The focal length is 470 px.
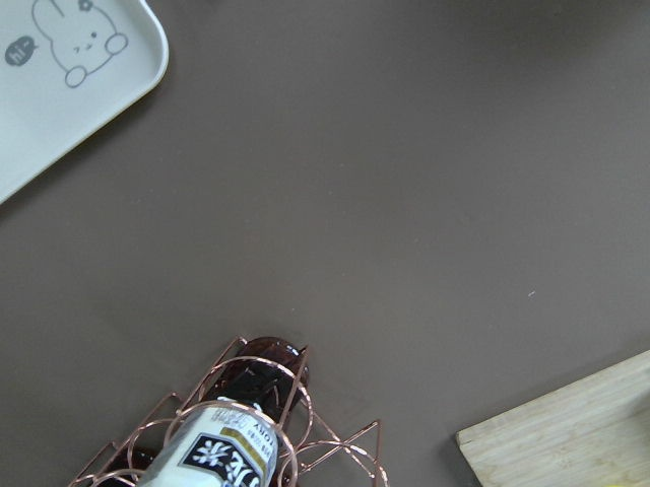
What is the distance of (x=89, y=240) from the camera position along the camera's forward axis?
388 mm

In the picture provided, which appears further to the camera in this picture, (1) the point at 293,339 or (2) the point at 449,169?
(1) the point at 293,339

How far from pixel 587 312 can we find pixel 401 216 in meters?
0.17

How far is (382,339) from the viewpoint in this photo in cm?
39.2

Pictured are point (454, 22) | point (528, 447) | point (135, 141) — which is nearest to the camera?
point (454, 22)

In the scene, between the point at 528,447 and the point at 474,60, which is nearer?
the point at 474,60

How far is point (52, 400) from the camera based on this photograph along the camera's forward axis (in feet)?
1.43

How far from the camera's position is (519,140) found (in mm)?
340

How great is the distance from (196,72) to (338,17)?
0.11m

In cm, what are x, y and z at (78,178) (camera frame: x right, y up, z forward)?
(-19.7, 5.1, 37.3)

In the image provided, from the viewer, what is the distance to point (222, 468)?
0.783 ft

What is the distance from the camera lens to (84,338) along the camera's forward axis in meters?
0.41

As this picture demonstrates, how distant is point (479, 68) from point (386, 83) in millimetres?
65

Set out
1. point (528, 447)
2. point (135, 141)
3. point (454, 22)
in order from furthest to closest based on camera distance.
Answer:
point (528, 447)
point (135, 141)
point (454, 22)

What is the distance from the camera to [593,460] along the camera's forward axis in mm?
391

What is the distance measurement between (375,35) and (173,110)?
158 mm

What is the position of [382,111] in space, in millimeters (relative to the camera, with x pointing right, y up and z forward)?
(41, 95, 342)

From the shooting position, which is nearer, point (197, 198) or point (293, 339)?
point (197, 198)

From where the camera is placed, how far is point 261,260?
0.38 metres

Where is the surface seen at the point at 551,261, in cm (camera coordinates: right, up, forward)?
(17.5, -1.5, 36.3)

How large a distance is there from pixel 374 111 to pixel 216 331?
223 mm

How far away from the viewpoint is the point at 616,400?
375 mm

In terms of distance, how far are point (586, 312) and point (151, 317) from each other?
358 mm
